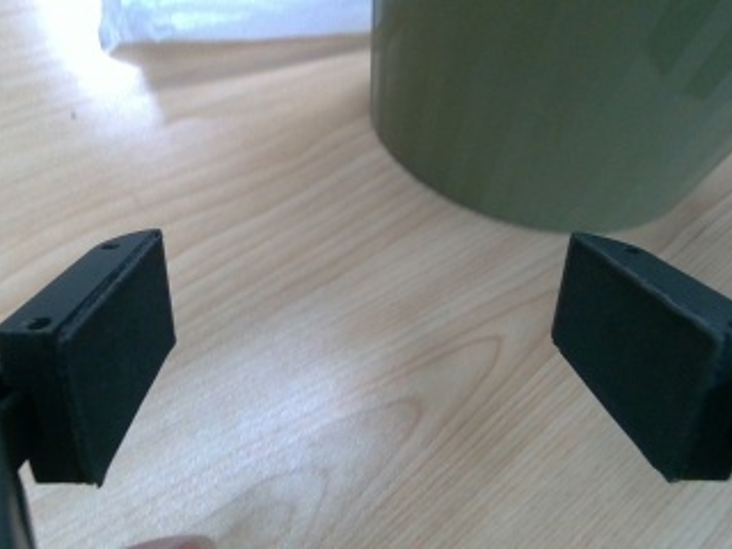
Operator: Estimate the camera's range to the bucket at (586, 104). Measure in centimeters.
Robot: Maybe 16.4 centimeters.
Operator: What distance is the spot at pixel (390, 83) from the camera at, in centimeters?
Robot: Roughly 21.2 centimeters from the viewpoint.
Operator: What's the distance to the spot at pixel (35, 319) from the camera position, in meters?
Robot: Maybe 0.066 meters.
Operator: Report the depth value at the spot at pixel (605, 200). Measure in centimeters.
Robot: The spot at pixel (605, 200) sits about 19.8 centimeters away.
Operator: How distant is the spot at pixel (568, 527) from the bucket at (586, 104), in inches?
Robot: 5.1 inches or so.
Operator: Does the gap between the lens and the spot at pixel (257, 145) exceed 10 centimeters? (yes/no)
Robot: Yes
